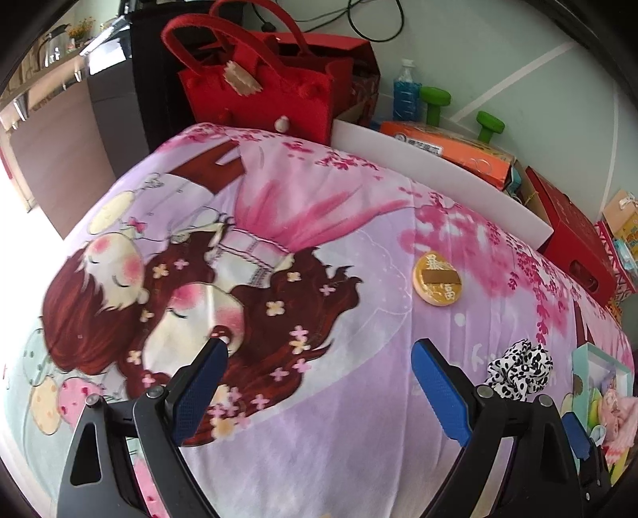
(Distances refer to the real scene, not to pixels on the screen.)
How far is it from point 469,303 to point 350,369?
0.14 metres

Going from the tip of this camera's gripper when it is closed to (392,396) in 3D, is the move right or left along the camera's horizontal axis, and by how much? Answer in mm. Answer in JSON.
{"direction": "right", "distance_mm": 53}

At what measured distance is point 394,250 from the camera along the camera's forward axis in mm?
228

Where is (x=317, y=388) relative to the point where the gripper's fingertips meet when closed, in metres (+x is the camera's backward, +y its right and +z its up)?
(-0.021, 0.000, -0.042)

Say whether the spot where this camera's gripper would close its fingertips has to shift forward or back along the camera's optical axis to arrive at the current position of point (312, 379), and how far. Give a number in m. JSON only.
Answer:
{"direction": "forward", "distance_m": 0.024}

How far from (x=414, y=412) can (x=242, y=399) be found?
0.393 ft

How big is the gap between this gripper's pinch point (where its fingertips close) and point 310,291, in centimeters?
6.6

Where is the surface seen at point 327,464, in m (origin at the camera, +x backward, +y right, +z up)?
(-0.122, 0.006, -0.121)

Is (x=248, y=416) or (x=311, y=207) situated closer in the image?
(x=248, y=416)

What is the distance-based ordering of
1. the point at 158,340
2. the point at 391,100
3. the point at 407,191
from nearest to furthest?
the point at 158,340 → the point at 407,191 → the point at 391,100

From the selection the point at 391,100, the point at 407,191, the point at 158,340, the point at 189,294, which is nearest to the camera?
the point at 158,340

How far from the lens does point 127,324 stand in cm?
15.3

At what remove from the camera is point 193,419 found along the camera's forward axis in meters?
0.07

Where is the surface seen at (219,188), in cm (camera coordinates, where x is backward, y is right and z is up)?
(-24.0, -10.7, 9.4)

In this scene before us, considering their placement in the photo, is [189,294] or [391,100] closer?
[189,294]

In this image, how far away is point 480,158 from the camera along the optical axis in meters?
0.28

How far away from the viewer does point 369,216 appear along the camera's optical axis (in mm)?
250

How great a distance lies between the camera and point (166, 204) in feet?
0.69

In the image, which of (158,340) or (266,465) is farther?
(158,340)

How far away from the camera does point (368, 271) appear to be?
210 millimetres

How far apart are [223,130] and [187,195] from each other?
0.18 m

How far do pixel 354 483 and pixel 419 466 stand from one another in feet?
0.16

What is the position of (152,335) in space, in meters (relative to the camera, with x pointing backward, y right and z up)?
(-0.156, -0.129, -0.048)

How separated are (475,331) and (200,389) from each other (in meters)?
0.22

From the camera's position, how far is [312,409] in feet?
0.47

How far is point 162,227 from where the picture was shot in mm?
197

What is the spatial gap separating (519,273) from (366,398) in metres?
0.26
